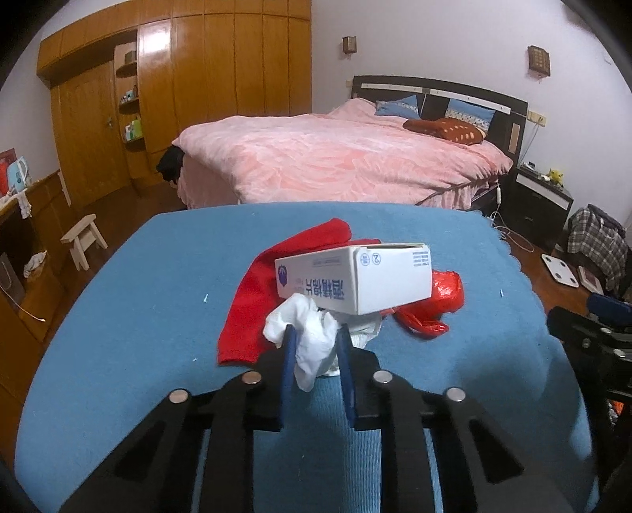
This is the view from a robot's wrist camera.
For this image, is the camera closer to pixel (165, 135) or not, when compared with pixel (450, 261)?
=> Nope
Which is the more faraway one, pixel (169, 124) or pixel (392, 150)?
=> Pixel (169, 124)
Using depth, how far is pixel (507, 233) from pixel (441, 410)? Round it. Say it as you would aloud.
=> One hundred eighty-two centimetres
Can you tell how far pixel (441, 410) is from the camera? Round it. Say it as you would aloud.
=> Six centimetres
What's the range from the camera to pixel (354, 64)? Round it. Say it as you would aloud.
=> Two hundred seven centimetres
